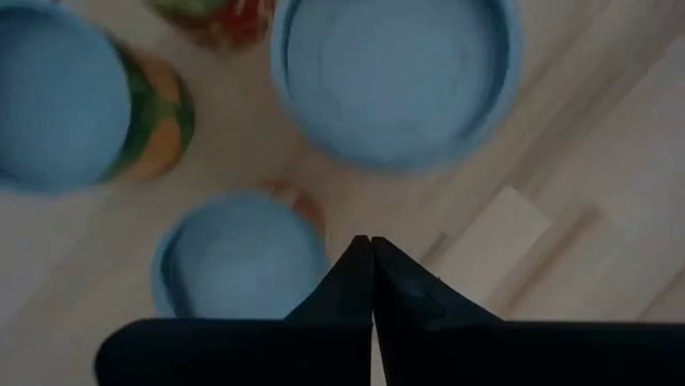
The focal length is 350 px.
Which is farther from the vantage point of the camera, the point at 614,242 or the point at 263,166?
the point at 614,242

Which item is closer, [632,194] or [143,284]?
[143,284]

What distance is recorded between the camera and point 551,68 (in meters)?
0.218

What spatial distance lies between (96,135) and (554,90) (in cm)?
24.7

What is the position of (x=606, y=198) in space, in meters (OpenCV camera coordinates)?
(0.176, 0.001, 0.231)

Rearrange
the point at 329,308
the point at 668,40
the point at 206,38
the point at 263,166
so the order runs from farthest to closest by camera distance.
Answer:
1. the point at 668,40
2. the point at 263,166
3. the point at 206,38
4. the point at 329,308

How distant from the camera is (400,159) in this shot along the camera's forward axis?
0.097 meters

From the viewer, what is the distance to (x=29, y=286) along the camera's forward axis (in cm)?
18.0

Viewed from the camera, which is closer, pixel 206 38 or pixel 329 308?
pixel 329 308

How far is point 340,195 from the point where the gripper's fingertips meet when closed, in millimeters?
73

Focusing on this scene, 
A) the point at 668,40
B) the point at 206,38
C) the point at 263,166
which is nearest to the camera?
the point at 206,38

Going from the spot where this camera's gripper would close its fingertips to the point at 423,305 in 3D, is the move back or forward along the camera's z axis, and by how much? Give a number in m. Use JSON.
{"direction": "back", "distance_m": 0.045}

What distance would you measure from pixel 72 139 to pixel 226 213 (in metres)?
0.058

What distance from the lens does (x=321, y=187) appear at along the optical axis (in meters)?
0.178

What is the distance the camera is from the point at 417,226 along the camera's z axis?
0.749 feet

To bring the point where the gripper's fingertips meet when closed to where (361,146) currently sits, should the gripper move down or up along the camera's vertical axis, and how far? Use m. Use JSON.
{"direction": "up", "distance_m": 0.033}

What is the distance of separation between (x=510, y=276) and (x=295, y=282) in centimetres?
17.0

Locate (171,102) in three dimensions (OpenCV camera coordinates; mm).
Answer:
(-74, -40, 146)

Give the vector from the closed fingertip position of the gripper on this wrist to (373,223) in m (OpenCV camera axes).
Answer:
(0.004, -0.005, 0.072)

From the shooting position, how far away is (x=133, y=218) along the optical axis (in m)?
0.177

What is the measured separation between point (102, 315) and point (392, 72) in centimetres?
19.4

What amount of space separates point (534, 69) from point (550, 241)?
0.374 ft

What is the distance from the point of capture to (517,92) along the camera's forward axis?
8.64 inches

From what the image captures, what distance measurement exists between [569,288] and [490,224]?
2.94 inches

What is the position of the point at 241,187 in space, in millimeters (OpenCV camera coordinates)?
(-53, -5, 177)

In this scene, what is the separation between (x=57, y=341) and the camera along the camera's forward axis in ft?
0.603

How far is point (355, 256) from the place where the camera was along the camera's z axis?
0.288 ft
